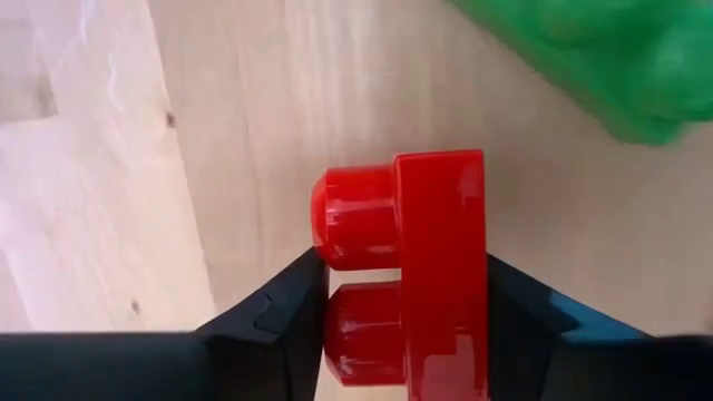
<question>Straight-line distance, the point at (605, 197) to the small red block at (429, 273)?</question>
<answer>8 centimetres</answer>
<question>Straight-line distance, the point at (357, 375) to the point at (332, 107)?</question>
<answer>8 centimetres</answer>
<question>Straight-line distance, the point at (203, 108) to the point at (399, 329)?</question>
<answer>10 centimetres</answer>
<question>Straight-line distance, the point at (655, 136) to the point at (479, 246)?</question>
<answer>6 centimetres</answer>
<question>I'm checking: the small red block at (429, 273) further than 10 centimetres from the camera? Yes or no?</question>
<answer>no</answer>
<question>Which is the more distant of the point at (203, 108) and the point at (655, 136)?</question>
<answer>the point at (203, 108)</answer>
